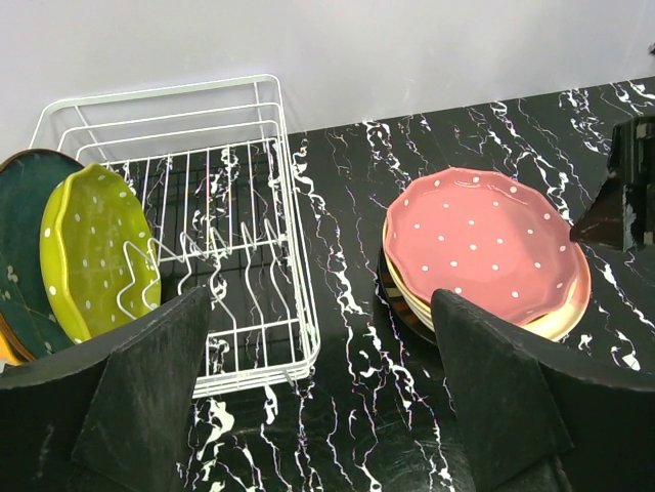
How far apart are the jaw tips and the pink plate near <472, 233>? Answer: around 32.7 centimeters
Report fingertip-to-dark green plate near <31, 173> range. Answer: around 33.0 centimeters
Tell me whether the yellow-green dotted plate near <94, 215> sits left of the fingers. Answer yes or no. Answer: yes
